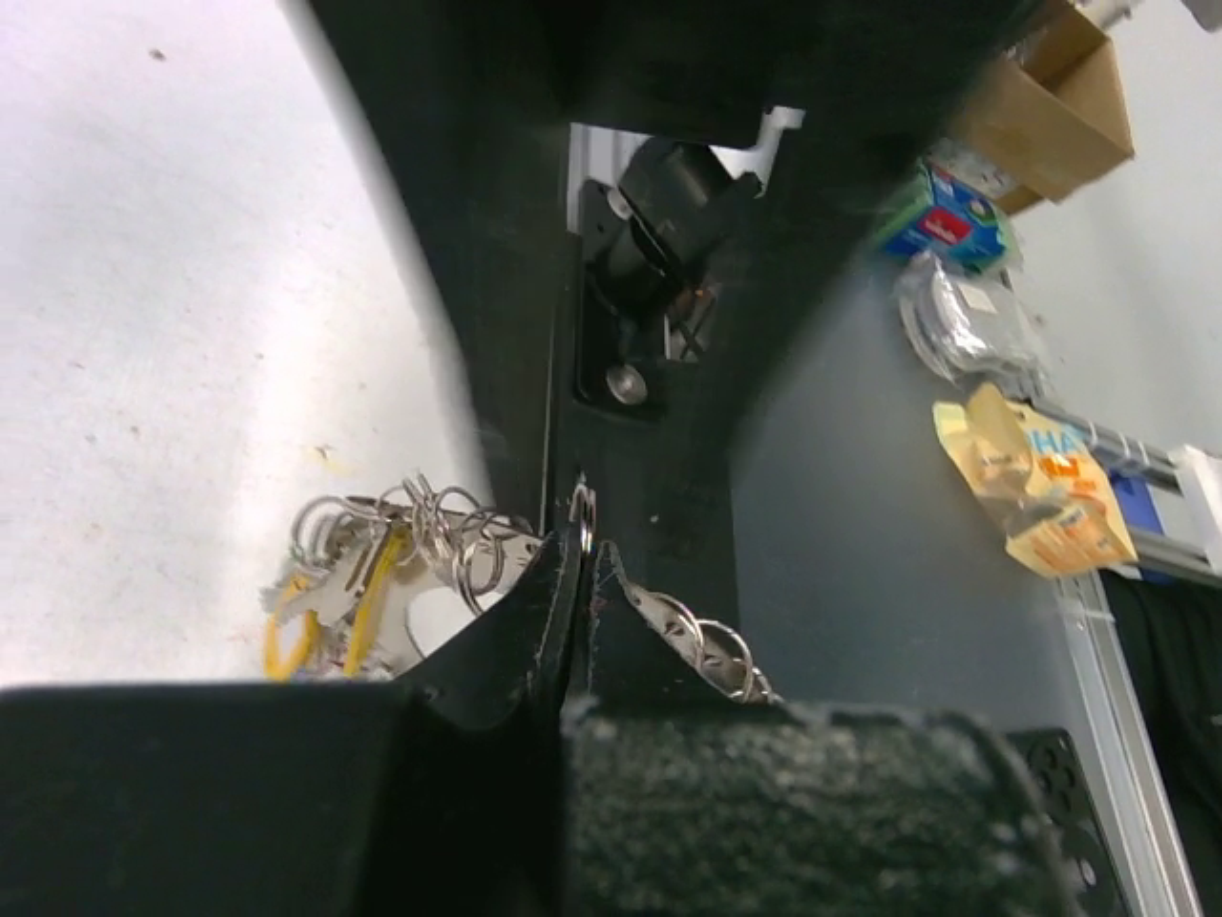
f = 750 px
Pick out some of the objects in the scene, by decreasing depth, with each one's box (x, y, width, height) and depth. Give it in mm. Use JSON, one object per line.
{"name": "cardboard box", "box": [949, 0, 185, 214], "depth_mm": 777}
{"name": "clear plastic package", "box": [895, 252, 151, 142], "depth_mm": 674}
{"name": "yellow snack bag", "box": [934, 384, 202, 193], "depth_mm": 605}

